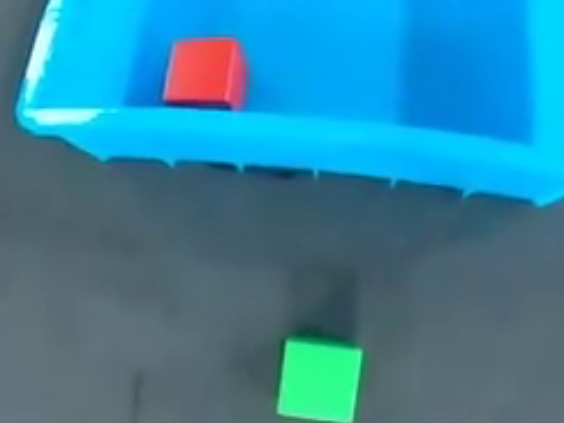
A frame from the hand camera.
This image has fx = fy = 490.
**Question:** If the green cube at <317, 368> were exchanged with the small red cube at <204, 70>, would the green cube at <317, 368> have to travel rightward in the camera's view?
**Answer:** no

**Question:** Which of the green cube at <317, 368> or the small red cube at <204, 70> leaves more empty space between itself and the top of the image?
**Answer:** the green cube

